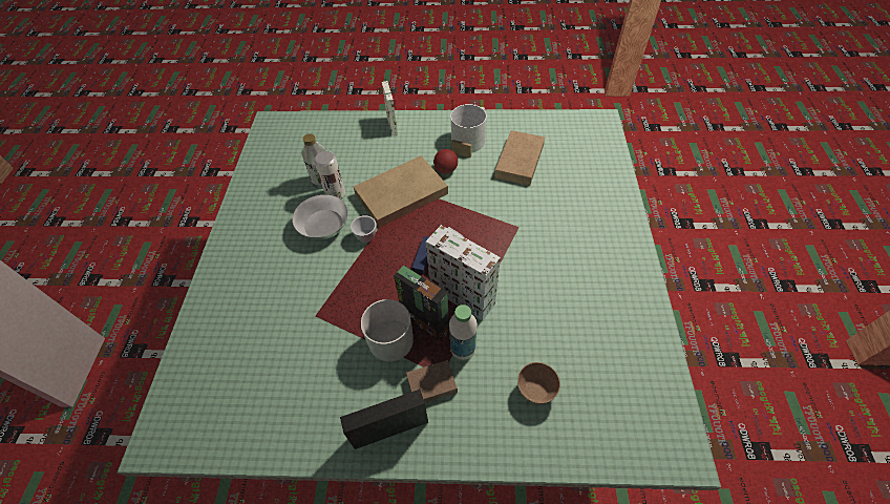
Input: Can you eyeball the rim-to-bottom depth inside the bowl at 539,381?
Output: Approx. 4.0 centimeters
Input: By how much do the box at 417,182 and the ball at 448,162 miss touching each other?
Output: Approx. 1.0 centimeters
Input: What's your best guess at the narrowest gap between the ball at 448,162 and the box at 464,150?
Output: Approx. 3.7 centimeters
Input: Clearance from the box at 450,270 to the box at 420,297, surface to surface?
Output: Approx. 5.9 centimeters
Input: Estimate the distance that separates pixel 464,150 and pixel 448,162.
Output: Approx. 9.6 centimeters
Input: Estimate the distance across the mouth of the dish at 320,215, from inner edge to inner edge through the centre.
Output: Approx. 13.5 centimeters
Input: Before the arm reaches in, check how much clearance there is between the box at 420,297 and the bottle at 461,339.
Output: Approx. 2.1 centimeters
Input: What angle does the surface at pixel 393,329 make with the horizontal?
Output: Approx. 0 deg
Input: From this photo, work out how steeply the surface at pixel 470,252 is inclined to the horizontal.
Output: Approx. 0 deg
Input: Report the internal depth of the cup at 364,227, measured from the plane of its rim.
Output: Approx. 3.8 centimeters
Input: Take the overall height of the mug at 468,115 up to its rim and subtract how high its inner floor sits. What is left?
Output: Approx. 8.9 centimeters
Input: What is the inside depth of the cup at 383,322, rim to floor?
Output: Approx. 8.6 centimeters
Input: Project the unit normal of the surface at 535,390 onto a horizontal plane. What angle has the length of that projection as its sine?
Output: Approx. 0 deg
